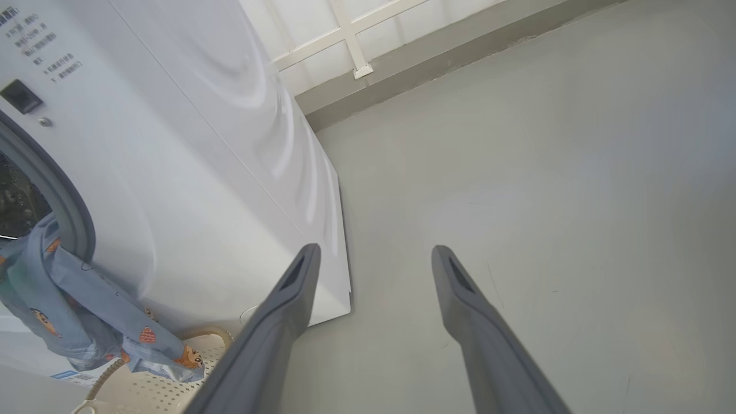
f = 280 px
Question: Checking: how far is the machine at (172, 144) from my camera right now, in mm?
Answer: That's 208 mm.

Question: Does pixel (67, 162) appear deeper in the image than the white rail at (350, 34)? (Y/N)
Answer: N.

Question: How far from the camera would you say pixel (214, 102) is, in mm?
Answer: Roughly 263 mm.

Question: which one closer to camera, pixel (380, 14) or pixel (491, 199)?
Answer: Pixel (491, 199) sits closer.

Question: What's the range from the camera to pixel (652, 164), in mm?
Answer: That's 387 mm.

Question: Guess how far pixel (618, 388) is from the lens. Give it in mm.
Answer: Somewhere near 264 mm.

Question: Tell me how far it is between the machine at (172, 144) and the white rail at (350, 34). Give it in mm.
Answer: Roughly 721 mm in a straight line.

